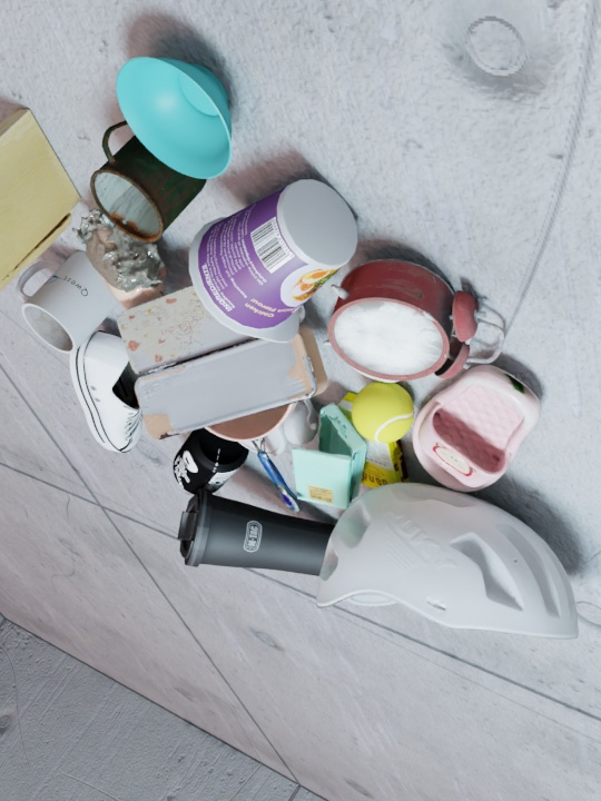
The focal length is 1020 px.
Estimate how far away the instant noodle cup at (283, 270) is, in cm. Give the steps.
Edges: (322, 182), (218, 322)
True size across the line of sight ~ 15.8 cm
Size in pixels = sqrt((322 - 218)**2 + (322 - 182)**2) = 174 px
Depth = focal length * true size / size in pixels = 1020 * 15.8 / 174 = 92.6 cm
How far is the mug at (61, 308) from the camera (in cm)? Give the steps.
Edges: (33, 263), (86, 340)
True size across the line of sight ~ 11.5 cm
Size in pixels = sqrt((86 - 33)**2 + (340 - 263)**2) = 93 px
Depth = focal length * true size / size in pixels = 1020 * 11.5 / 93 = 126.1 cm
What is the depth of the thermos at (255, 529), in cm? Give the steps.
Edges: (179, 525), (323, 560)
True size across the line of sight ~ 20.3 cm
Size in pixels = sqrt((323 - 179)**2 + (560 - 525)**2) = 148 px
Depth = focal length * true size / size in pixels = 1020 * 20.3 / 148 = 139.9 cm
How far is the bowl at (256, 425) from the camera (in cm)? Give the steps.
Edges: (304, 312), (211, 431)
True size across the line of sight ~ 16.4 cm
Size in pixels = sqrt((304 - 211)**2 + (431 - 312)**2) = 151 px
Depth = focal length * true size / size in pixels = 1020 * 16.4 / 151 = 110.8 cm
